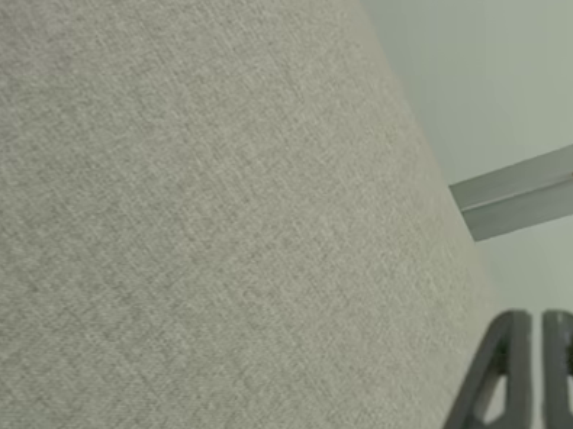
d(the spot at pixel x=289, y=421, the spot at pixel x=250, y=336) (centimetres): 3.1
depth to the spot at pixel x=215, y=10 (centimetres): 28.6
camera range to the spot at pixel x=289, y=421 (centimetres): 24.0
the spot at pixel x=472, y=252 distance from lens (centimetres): 43.1
